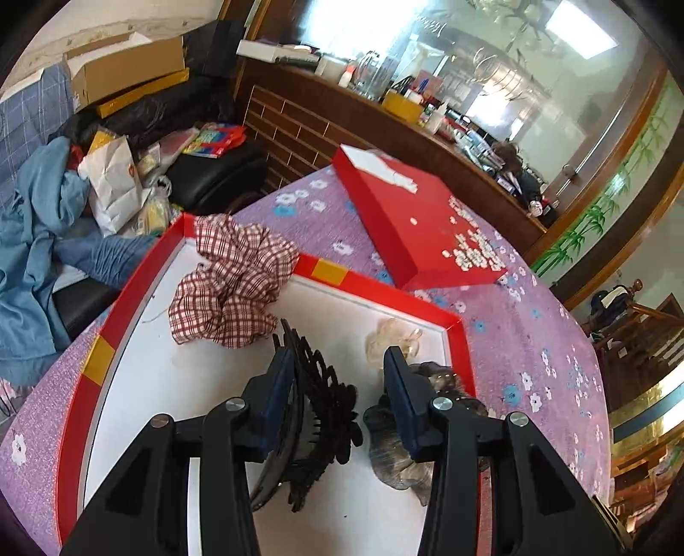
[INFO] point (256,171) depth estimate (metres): 0.810
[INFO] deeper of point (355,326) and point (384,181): point (384,181)
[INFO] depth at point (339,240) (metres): 0.285
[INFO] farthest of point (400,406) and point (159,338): point (159,338)
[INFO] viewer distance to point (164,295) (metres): 0.155
